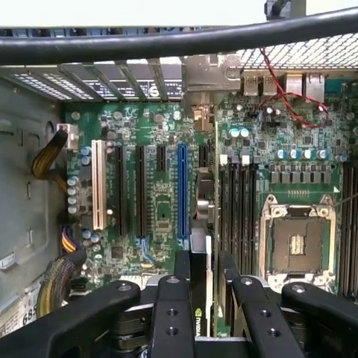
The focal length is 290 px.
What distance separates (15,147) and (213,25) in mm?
168

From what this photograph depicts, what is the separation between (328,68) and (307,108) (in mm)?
47

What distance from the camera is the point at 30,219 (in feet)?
0.790

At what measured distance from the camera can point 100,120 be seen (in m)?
0.291

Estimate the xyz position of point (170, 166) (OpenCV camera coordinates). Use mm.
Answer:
(-8, -12, 291)

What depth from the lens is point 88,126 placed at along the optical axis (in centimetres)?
29.1

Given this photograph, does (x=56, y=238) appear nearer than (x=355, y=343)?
No

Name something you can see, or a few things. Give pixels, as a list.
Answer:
- gpu (200, 313)

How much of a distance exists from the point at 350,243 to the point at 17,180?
311 mm

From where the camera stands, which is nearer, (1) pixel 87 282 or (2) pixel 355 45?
(2) pixel 355 45

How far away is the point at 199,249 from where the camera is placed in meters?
0.143

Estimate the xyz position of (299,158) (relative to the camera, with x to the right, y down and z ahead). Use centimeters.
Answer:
(11.9, -2.0, 28.8)

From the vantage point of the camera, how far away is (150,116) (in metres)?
0.289

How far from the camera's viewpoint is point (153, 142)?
291 mm

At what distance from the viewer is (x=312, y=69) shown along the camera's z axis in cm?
24.7

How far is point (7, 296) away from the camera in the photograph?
0.207 m

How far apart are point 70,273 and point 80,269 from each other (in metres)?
0.071

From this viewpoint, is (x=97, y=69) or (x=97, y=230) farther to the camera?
(x=97, y=230)
